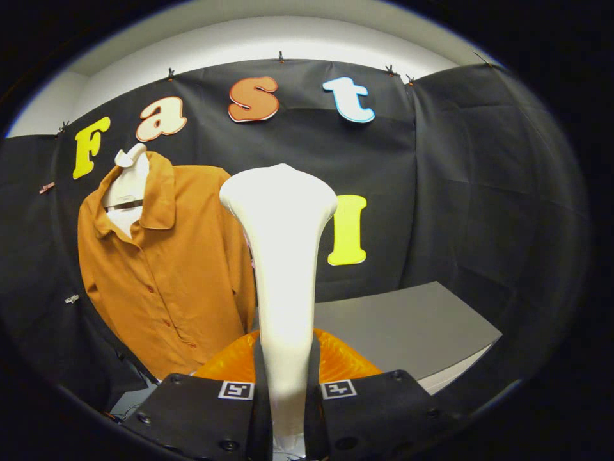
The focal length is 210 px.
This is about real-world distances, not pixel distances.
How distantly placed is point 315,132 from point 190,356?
881mm

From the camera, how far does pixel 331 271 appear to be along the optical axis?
33.46 inches

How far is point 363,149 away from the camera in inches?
29.89

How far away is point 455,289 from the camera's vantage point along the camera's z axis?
0.68 metres

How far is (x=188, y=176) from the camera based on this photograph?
1.026 ft

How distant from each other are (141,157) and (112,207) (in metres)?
0.13

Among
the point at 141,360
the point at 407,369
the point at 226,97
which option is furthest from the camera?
the point at 226,97

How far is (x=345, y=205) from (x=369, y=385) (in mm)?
766

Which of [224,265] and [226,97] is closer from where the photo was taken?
[224,265]

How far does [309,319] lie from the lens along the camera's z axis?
10.7 centimetres

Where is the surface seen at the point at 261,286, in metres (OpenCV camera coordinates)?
(-0.024, 0.034, 0.106)

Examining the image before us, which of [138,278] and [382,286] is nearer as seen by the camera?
[138,278]

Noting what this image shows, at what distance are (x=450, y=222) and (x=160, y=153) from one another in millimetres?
1185

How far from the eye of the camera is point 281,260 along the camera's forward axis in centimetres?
10.6

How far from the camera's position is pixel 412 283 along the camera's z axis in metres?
0.90

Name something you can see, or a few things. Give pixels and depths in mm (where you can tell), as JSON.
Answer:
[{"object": "orange shirt", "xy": [172, 269], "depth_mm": 312}, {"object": "white garment steamer", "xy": [281, 256], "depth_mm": 107}, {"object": "white hanger", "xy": [129, 168]}, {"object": "grey table", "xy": [412, 326], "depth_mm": 347}]

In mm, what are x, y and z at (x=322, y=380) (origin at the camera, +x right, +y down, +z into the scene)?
(9, 77, 71)

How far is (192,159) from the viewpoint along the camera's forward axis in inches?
25.32
